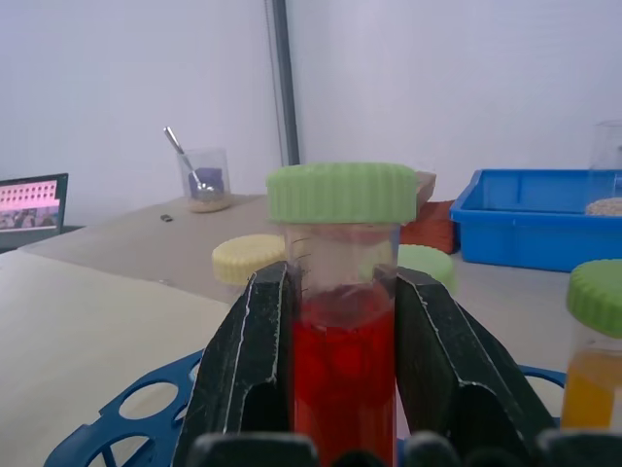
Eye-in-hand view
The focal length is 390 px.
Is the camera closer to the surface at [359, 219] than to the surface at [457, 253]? Yes.
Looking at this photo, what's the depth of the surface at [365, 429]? About 3.3 inches.
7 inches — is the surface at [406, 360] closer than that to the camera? Yes.
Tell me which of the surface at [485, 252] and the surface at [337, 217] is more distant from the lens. The surface at [485, 252] lies farther out.
